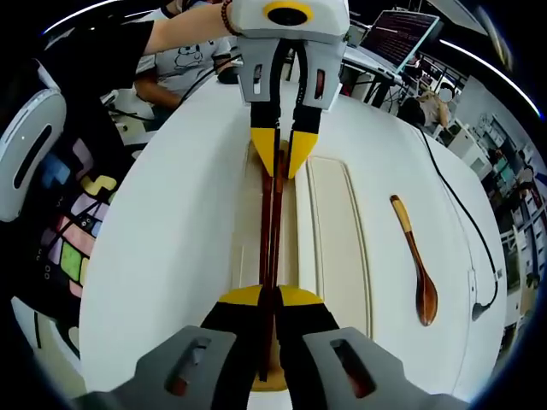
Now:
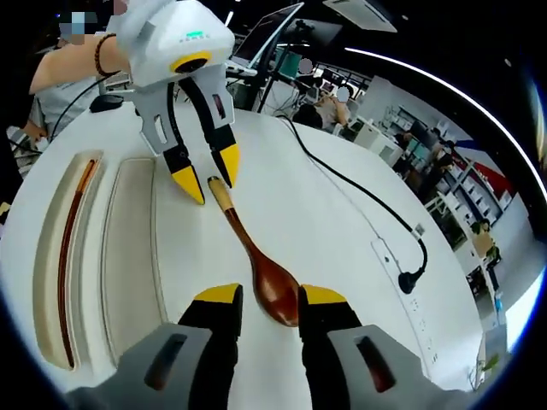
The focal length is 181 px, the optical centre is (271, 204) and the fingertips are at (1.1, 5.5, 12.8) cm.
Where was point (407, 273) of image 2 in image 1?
[479, 304]
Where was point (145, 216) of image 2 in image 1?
[351, 217]
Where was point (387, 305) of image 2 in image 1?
[458, 326]
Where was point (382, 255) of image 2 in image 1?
[471, 284]
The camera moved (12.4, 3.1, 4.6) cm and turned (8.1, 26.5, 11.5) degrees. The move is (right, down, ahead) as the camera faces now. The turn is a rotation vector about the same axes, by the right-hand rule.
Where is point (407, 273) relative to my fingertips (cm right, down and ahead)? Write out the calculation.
Match in image 1: (479, 304)
Lens distortion: too large to triangulate
Depth by eye ≈ 20.0 cm
Right of the camera ≈ 20.5 cm
Down from the camera ≈ 10.4 cm
Offset = (right, down, depth) − fingertips = (20.5, 10.4, 20.0) − (1.1, 5.5, 12.8) = (19.4, 4.9, 7.2) cm
Between the fingers? no
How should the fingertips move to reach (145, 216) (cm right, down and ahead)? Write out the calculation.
Match in image 1: (351, 217)
Lens distortion: too large to triangulate
Depth by eye ≈ 14.3 cm
Right of the camera ≈ -12.0 cm
Down from the camera ≈ 1.1 cm
Offset = (right, down, depth) − fingertips = (-12.0, 1.1, 14.3) − (1.1, 5.5, 12.8) = (-13.1, -4.4, 1.5) cm
Between the fingers? no
